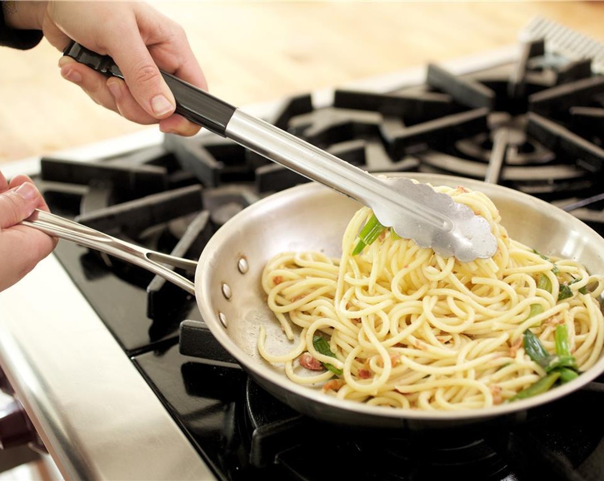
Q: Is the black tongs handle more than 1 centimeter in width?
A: yes
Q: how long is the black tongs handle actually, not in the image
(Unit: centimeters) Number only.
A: 11.3
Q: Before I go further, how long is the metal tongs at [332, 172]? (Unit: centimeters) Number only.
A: 28.8
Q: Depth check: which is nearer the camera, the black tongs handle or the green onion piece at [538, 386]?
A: green onion piece
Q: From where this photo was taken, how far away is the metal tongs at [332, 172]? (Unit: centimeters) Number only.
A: 64.0
